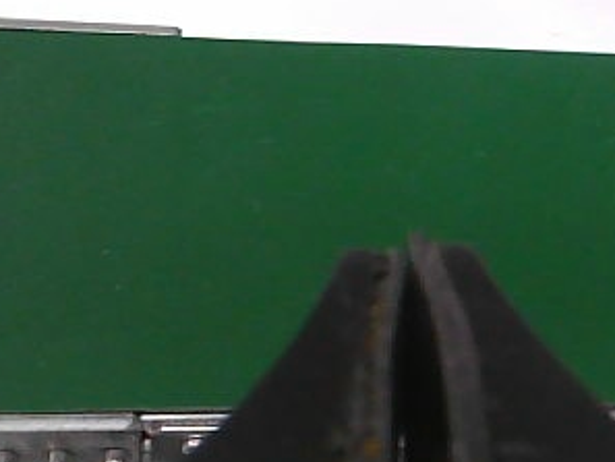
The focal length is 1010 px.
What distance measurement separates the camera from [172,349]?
300 millimetres

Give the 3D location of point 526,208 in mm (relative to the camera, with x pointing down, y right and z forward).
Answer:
(-7, 74, 339)

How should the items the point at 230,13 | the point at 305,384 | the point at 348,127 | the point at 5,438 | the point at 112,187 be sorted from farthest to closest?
the point at 230,13, the point at 348,127, the point at 112,187, the point at 5,438, the point at 305,384

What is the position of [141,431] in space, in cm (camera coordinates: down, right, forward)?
(5.2, -4.3, 28.8)

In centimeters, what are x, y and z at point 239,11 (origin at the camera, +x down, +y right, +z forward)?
(-10.6, -3.4, 49.0)

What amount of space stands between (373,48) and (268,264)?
0.349ft

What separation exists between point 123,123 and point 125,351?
8.7cm

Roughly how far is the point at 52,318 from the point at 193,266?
0.042m

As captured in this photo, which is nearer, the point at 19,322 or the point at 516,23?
the point at 19,322

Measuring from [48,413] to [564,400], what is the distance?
0.223 metres

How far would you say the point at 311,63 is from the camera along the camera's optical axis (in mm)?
374

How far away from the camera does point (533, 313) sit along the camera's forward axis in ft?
1.033

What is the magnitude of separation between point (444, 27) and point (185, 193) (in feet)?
0.694

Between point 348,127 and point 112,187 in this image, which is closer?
point 112,187

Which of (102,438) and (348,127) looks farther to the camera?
(348,127)

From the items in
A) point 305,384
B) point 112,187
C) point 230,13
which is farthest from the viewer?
point 230,13

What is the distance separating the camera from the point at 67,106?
0.353m

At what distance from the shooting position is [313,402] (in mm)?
84

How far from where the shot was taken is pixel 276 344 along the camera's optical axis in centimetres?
30.4

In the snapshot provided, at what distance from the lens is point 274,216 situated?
1.086 ft

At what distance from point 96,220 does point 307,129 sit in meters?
0.078

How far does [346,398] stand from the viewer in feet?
0.274

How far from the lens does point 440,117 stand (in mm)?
362
